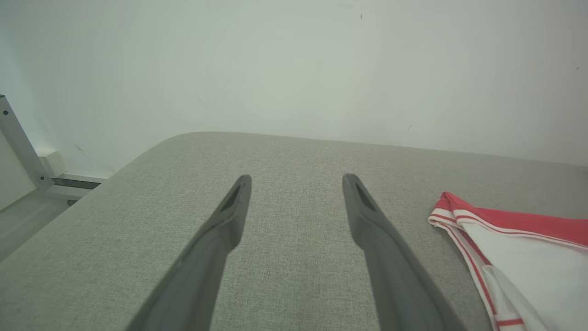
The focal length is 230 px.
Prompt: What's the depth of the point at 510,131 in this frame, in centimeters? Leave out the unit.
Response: 60.4

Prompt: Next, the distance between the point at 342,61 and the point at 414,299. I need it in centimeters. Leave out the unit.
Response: 59.7

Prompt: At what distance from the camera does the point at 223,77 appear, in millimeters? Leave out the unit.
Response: 594

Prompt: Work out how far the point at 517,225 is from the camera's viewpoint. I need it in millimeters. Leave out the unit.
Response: 245

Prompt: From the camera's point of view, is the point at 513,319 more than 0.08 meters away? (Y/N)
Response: Y

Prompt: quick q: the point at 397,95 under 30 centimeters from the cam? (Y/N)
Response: N

